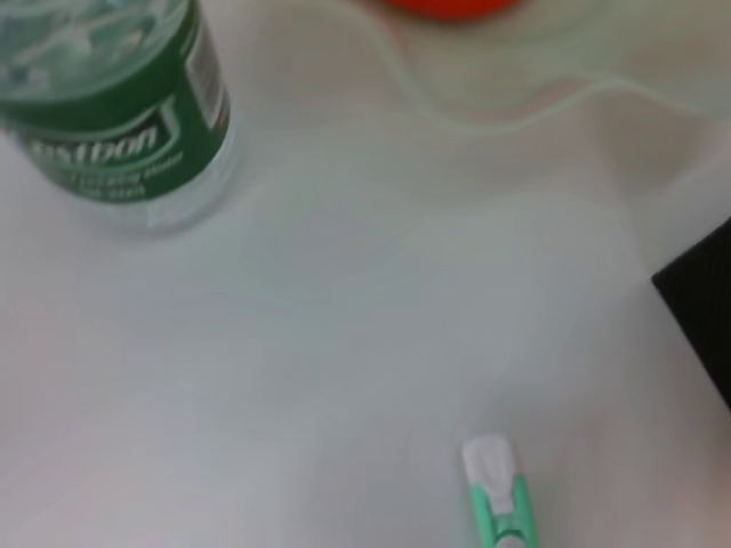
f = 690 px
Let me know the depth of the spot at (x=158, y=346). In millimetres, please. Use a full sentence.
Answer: In camera coordinates, the spot at (x=158, y=346) has a depth of 208 mm.
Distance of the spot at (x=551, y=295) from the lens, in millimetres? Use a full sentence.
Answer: The spot at (x=551, y=295) sits 219 mm from the camera.
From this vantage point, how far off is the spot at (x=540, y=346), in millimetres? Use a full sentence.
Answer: Relative to the camera, the spot at (x=540, y=346) sits at a depth of 213 mm.
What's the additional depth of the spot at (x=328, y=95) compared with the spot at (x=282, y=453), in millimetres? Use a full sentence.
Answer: The spot at (x=328, y=95) sits deeper in the scene than the spot at (x=282, y=453), by 38 mm.
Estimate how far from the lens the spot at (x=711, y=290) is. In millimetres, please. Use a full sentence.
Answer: The distance from the camera to the spot at (x=711, y=290) is 195 mm.
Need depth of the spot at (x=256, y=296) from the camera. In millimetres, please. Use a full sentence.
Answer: The range from the camera to the spot at (x=256, y=296) is 214 mm.
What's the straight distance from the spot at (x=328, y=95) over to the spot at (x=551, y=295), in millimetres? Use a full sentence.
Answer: The actual distance between the spot at (x=328, y=95) and the spot at (x=551, y=295) is close to 101 mm.
